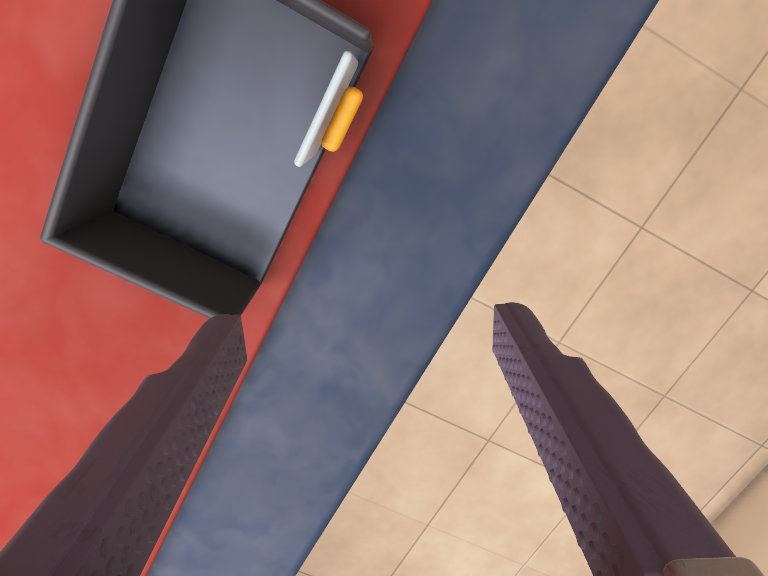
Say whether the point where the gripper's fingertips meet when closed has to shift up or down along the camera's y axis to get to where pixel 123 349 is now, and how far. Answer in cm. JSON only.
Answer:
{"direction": "down", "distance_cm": 2.2}

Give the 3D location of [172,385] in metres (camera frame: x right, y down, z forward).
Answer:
(-0.050, 0.023, 0.123)

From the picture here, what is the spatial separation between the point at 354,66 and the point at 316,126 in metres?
0.041

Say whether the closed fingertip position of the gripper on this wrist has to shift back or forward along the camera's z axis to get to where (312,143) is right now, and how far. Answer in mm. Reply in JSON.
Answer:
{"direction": "forward", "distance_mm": 45}

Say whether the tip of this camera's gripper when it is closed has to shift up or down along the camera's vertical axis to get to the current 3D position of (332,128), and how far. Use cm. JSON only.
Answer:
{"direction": "up", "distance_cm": 8.2}

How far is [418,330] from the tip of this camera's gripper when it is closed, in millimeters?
145

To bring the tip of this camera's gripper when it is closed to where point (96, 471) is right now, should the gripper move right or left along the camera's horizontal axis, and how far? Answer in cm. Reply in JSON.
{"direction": "left", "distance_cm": 4.8}

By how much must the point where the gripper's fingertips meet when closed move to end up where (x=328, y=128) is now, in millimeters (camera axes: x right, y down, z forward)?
(-18, -82, 50)

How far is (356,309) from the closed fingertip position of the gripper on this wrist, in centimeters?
13.8

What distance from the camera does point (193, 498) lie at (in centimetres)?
35.4

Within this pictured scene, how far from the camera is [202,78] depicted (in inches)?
9.84

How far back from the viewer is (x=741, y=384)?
1195 millimetres

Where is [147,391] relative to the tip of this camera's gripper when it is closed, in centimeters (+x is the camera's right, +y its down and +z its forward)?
(-5.1, 1.0, -4.6)

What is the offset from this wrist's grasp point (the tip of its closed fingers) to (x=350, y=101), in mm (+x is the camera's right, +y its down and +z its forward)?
(-9, -91, 45)

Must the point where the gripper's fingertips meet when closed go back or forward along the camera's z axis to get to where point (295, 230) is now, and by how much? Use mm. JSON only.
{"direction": "forward", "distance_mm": 113}

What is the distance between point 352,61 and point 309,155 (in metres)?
0.043

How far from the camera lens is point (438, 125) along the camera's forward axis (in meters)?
0.269

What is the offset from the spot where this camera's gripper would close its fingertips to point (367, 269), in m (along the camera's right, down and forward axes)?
(-0.004, -0.025, 0.129)

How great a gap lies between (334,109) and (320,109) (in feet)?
0.102

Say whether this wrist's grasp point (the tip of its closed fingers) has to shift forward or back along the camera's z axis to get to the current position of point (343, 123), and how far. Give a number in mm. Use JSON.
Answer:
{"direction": "forward", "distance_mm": 48}
